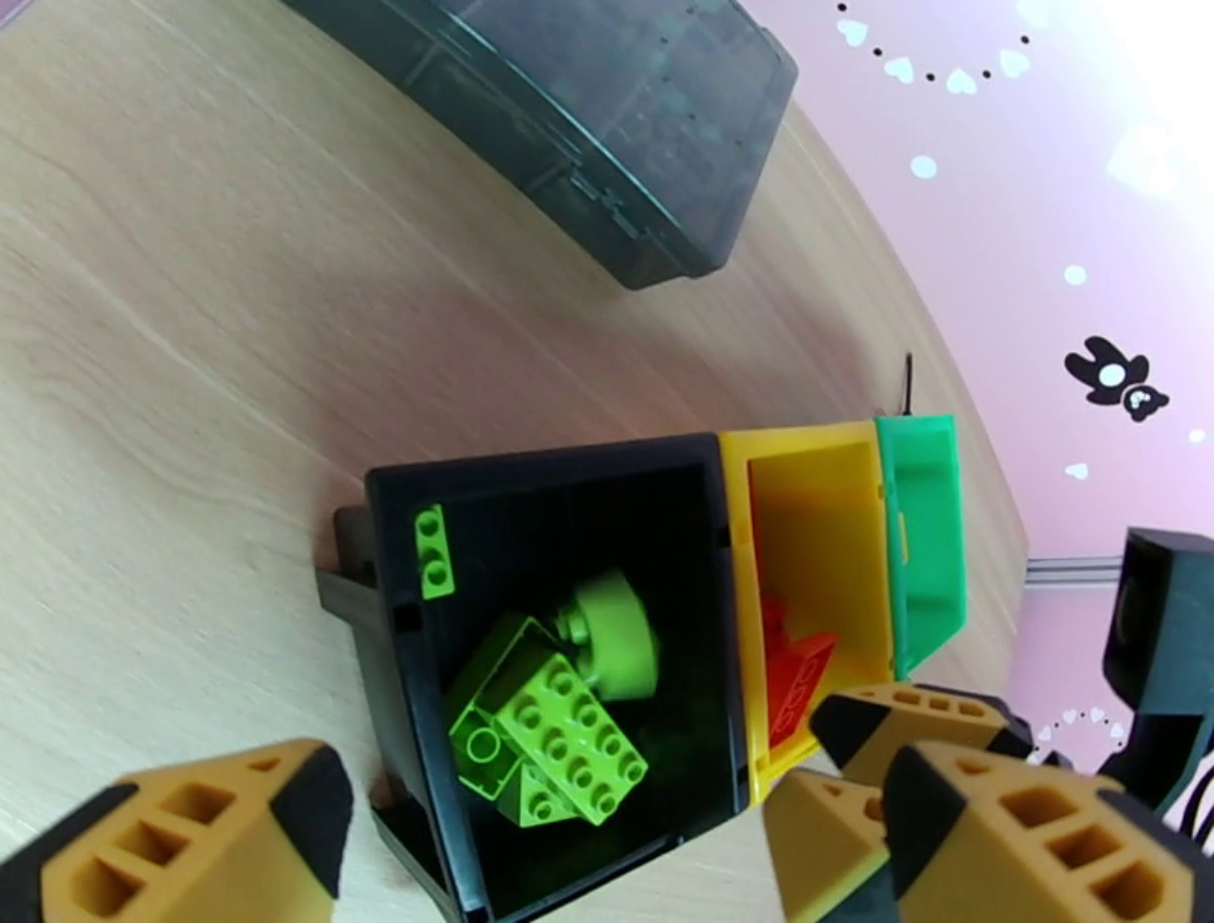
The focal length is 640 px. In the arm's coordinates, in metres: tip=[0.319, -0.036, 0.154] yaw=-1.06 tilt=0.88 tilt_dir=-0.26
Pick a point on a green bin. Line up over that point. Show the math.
Green bin: pixel (927, 516)
Going straight down, the gripper lands at: (430, 696)
Gap right in the image ≈ 0.344 m
Gap up in the image ≈ 0.051 m
Image right, in the arm's axes = (cos(yaw), sin(yaw)) = (cos(-1.06), sin(-1.06)) = (0.489, -0.872)
Image up, in the arm's axes = (-sin(yaw), cos(yaw)) = (0.872, 0.489)
Move = gap right × image right + gap up × image up = 0.344 × (0.489, -0.872) + 0.051 × (0.872, 0.489) = (0.213, -0.275) m
Goal = tip + move = (0.319, -0.036) + (0.213, -0.275) = (0.532, -0.311) m
Distance to move = √(0.213² + (-0.275)²) = 0.348 m
Lined up to begin with (within 0.02 m)? 0.348 ≥ 0.02, so no
